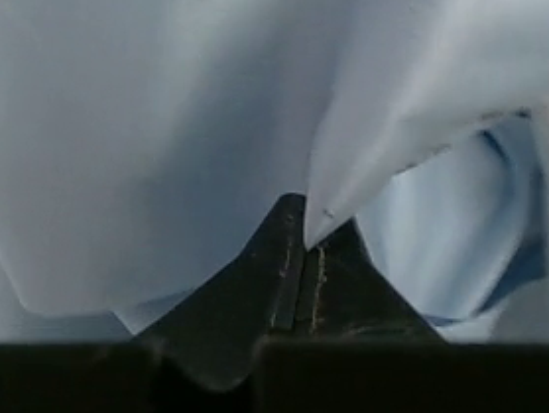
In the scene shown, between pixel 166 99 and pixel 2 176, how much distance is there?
0.140 ft

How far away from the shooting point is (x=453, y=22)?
140 millimetres

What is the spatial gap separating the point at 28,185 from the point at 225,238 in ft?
0.149

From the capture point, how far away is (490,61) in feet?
0.482

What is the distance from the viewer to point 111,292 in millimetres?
180

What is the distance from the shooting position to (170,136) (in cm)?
16.7

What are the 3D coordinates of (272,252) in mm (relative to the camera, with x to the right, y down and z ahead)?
(0, 6, 114)

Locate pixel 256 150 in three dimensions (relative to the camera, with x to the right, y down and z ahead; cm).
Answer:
(-0.3, -1.2, 16.6)

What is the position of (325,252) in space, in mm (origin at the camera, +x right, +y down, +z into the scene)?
(8, 7, 113)

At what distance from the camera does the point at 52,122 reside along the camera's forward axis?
173mm

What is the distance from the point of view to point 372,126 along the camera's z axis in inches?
5.55

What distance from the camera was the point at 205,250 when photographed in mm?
174

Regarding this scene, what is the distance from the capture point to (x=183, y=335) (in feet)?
0.280

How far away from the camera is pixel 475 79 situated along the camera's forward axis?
14.7 cm
